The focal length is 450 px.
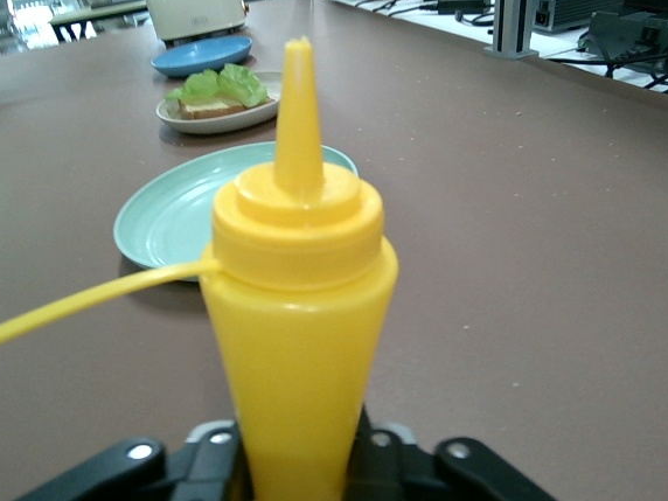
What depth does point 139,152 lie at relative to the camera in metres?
0.551

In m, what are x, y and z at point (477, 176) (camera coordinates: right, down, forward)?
(0.124, -0.064, 0.389)

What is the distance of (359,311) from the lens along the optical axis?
77 millimetres

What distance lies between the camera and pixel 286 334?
7.7 cm

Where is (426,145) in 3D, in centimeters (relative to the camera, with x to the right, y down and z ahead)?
(9.4, -10.6, 45.3)

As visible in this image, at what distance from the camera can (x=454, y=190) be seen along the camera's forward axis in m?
0.376

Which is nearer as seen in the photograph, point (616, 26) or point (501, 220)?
point (501, 220)

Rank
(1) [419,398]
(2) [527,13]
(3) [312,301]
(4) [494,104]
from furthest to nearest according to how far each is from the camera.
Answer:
(2) [527,13] > (4) [494,104] > (1) [419,398] > (3) [312,301]

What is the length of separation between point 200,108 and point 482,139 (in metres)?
0.341

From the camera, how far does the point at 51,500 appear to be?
9.6cm

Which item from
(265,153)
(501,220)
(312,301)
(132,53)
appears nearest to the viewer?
(312,301)

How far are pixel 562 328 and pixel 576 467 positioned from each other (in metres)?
0.079

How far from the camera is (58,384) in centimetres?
26.5

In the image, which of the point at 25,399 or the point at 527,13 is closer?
the point at 25,399

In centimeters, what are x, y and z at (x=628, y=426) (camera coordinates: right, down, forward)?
(12.9, 7.7, 19.6)

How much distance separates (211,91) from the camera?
572mm

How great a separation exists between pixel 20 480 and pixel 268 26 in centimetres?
116.5

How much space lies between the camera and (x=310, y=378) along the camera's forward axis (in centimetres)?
8.4

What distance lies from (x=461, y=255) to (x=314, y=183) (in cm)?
25.0

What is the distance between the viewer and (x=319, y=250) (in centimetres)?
7.2

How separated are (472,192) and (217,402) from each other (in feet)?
0.831

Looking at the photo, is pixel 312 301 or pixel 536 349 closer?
pixel 312 301

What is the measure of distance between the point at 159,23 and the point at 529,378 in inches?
47.65
